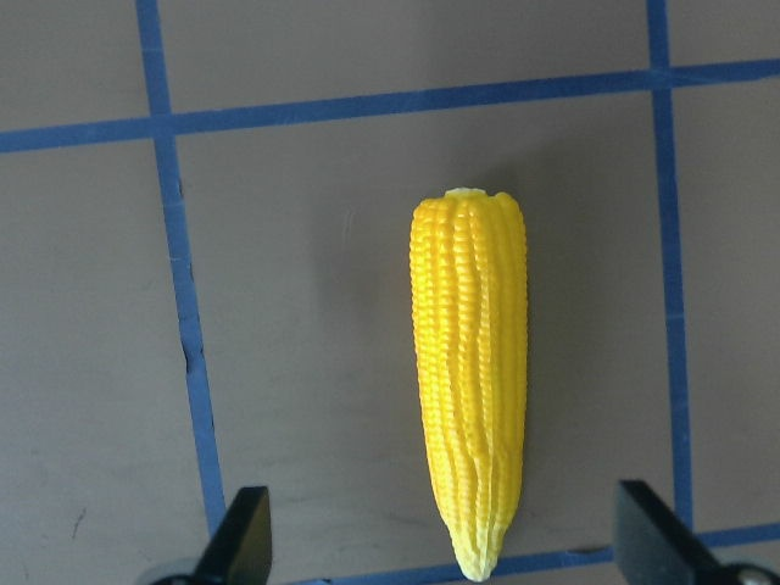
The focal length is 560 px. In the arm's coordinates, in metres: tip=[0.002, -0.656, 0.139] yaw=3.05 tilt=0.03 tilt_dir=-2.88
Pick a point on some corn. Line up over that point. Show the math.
Corn: at (467, 249)
Where the gripper would land: (411, 385)
Error right in the picture ≈ 0.021 m
Error up in the picture ≈ 0.069 m
Picture right, in the arm's axes = (cos(yaw), sin(yaw)) = (cos(3.05), sin(3.05)) = (-0.996, 0.091)
Picture up, in the arm's axes = (-sin(yaw), cos(yaw)) = (-0.091, -0.996)
Move = error right · picture right + error up · picture up = 0.021 · (-0.996, 0.091) + 0.069 · (-0.091, -0.996) = (-0.027, -0.067) m
New position = tip + move = (0.002, -0.656) + (-0.027, -0.067) = (-0.025, -0.723) m
Distance to move = √((-0.027)² + (-0.067)²) = 0.072 m
Lined up before the move (within 0.02 m)? 0.072 ≥ 0.02, so no
